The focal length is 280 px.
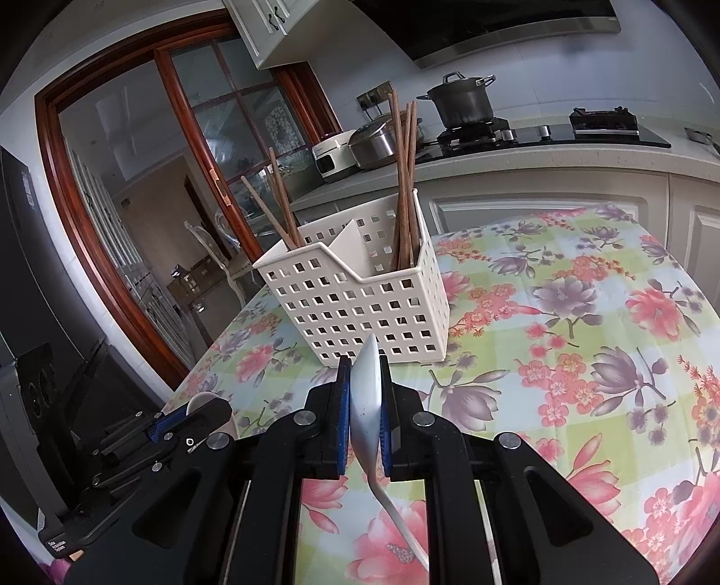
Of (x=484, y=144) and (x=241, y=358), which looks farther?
(x=484, y=144)

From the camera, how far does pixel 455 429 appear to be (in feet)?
0.242

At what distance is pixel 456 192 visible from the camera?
69.4 centimetres

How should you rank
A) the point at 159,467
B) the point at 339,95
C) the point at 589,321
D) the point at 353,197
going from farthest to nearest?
1. the point at 339,95
2. the point at 353,197
3. the point at 589,321
4. the point at 159,467

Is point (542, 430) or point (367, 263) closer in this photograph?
point (542, 430)

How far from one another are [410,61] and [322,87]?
672 mm

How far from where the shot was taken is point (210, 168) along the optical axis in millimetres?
1160

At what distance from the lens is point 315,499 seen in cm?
18.3

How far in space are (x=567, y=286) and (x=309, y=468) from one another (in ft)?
1.055

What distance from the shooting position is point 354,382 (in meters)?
0.101

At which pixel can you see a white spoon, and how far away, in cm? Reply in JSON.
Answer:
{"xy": [367, 405], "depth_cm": 9.3}

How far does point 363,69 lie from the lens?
1.113 m

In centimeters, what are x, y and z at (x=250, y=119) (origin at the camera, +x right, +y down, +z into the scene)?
(-64.8, -103.3, 128.2)

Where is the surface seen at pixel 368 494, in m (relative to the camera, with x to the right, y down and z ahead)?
(0.005, 0.151, 0.174)

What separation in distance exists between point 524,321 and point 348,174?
1.228 meters

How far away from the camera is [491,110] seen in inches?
27.17

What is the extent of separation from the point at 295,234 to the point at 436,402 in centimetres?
22.0

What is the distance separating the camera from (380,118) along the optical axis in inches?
40.02
